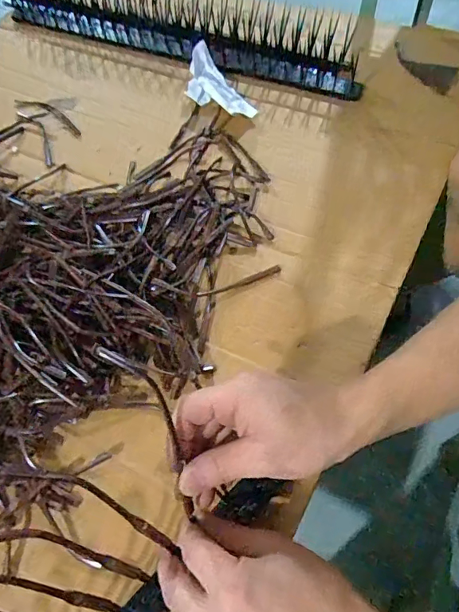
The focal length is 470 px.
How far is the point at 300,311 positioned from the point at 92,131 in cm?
39.6

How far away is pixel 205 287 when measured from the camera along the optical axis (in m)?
0.482

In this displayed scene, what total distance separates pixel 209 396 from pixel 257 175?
0.344 metres

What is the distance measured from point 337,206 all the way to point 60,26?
23.17 inches

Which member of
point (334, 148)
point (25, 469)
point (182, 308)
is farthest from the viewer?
point (334, 148)

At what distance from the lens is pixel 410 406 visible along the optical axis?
0.305m

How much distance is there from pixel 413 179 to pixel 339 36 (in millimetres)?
346

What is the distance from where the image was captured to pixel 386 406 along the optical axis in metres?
0.301

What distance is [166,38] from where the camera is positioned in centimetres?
73.0

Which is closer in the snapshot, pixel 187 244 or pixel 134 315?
pixel 134 315

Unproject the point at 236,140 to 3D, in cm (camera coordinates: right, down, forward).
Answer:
(0.9, -21.3, 60.8)

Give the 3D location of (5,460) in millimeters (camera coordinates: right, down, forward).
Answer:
(-191, 131, 399)

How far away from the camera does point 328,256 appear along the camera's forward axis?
511 millimetres

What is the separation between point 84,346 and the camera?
427 millimetres

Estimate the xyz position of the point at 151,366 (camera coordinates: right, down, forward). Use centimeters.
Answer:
(-7.2, 5.6, 43.0)

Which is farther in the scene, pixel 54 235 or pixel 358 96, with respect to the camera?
pixel 358 96

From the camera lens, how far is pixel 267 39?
0.700 m

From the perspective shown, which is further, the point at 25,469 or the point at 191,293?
the point at 191,293

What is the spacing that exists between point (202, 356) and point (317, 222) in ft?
0.706

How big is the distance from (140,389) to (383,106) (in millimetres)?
503

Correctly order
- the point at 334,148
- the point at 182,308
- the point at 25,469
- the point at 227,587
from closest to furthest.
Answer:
the point at 227,587 → the point at 25,469 → the point at 182,308 → the point at 334,148

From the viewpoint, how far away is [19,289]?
44.3 centimetres

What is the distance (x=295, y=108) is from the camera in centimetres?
64.6
